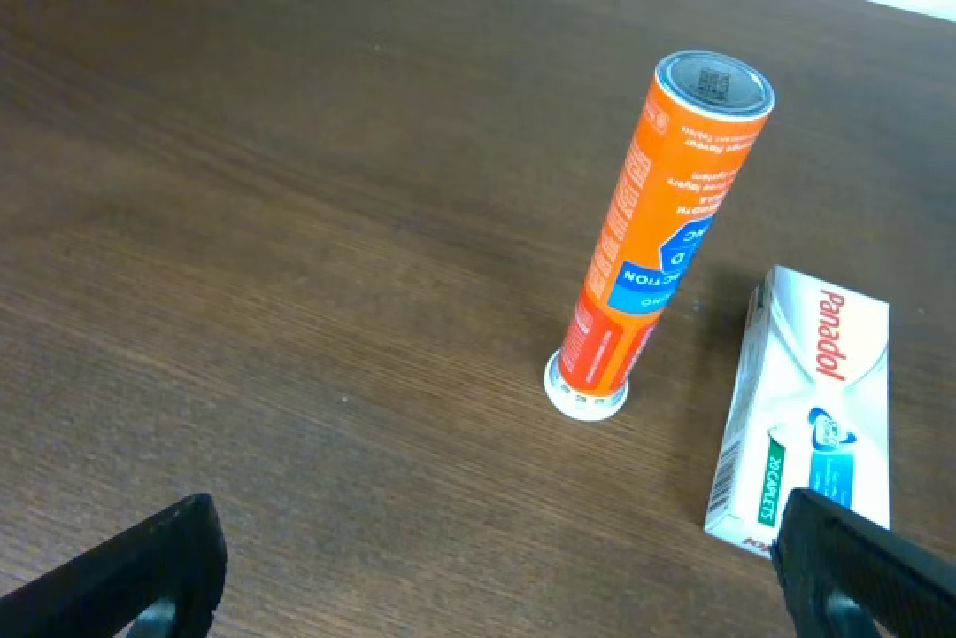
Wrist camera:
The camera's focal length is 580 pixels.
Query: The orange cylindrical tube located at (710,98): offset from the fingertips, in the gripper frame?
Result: 1.8 in right, then 2.4 in up, then 2.6 in forward
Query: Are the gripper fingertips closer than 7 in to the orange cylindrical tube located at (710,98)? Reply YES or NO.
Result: YES
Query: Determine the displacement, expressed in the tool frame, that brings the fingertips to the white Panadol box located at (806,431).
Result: 4.3 in right, then 2.1 in down, then 3.8 in forward
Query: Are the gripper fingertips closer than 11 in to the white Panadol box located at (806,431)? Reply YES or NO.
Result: YES
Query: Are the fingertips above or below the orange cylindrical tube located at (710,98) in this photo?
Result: below
